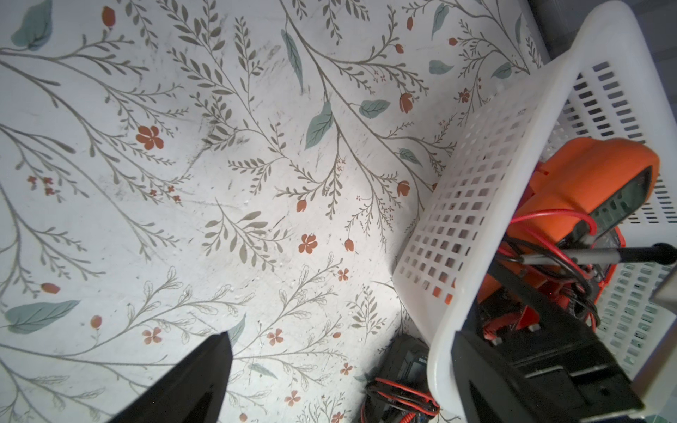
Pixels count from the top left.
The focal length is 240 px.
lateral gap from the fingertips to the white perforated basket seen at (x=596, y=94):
right: 20.9 cm
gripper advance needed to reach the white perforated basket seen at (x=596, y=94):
14.9 cm
